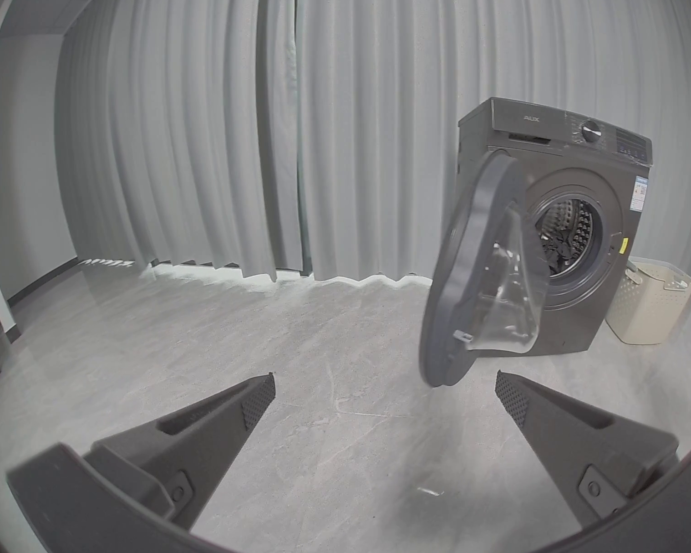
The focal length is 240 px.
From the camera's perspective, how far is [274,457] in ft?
1.800

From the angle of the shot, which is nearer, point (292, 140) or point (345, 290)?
point (292, 140)

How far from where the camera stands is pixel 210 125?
0.983 metres

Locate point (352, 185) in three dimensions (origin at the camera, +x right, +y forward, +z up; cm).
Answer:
(2.7, 110.6, 44.5)

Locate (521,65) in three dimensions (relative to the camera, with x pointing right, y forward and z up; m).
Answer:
(0.759, 0.622, 0.943)

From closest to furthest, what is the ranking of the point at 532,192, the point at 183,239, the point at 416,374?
1. the point at 532,192
2. the point at 416,374
3. the point at 183,239

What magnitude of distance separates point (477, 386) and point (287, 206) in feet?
3.932

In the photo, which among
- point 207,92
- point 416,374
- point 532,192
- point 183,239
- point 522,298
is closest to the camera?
point 522,298

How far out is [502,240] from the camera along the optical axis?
0.286 m

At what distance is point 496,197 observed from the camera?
24.4 centimetres

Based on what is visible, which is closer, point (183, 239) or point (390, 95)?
point (390, 95)

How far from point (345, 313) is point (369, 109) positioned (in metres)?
0.969

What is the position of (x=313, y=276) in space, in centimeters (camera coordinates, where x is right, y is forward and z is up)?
(-19.9, 146.8, 0.1)

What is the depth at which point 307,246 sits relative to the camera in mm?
1348

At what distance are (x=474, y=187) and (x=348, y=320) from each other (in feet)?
2.915

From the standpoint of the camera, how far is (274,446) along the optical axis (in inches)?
22.65

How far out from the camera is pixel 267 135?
1052mm

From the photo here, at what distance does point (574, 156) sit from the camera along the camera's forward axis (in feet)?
1.268

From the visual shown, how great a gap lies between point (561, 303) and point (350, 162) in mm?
1056

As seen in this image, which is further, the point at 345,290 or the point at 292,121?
the point at 345,290

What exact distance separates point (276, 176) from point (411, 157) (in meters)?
0.699

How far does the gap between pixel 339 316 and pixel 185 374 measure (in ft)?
2.262

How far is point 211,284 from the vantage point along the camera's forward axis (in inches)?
57.15
